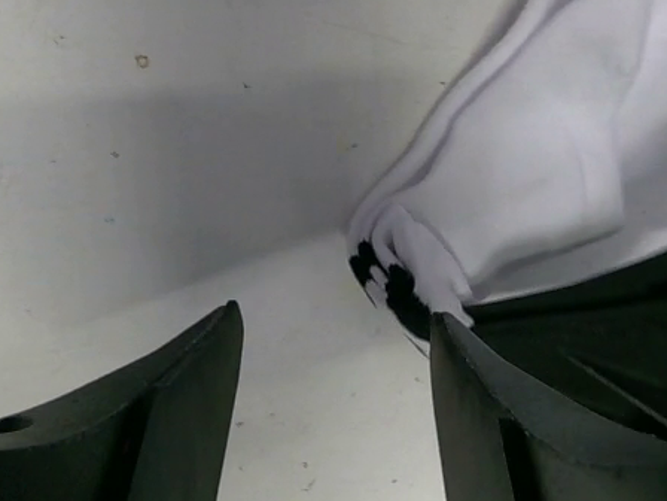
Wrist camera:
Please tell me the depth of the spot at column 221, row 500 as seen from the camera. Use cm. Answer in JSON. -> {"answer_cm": 22.0}
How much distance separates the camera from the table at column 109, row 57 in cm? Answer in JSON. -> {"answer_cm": 12.8}
